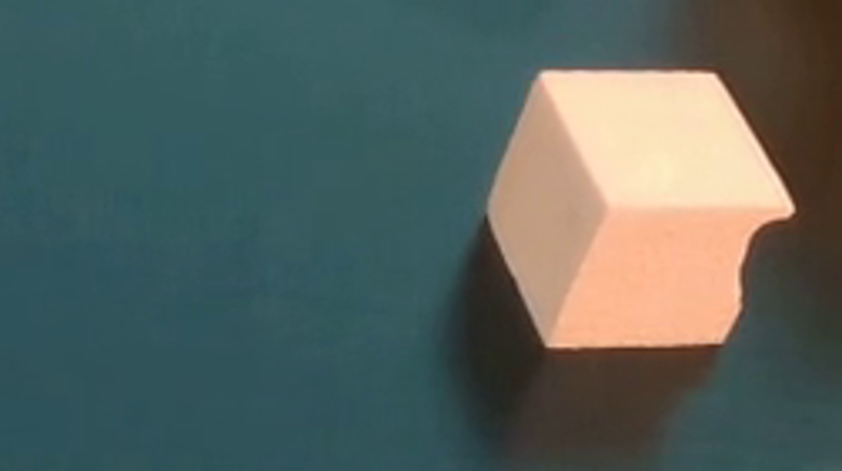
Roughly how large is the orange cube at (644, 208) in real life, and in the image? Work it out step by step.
True span ≈ 5.9 cm
Endpoints: (489, 208), (793, 208)
Apparent span = 793 - 489 = 304 px
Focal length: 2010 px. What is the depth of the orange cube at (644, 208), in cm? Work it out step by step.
Distance = focal length × true span / apparent span = 2010 × 5.9 / 304 = 39.0 cm
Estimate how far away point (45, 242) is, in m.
0.38
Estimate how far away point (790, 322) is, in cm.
39.7
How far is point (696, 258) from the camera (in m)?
0.37
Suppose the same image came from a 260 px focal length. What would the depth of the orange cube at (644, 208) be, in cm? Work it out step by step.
Distance = focal length × true span / apparent span = 260 × 5.9 / 304 = 5.0 cm
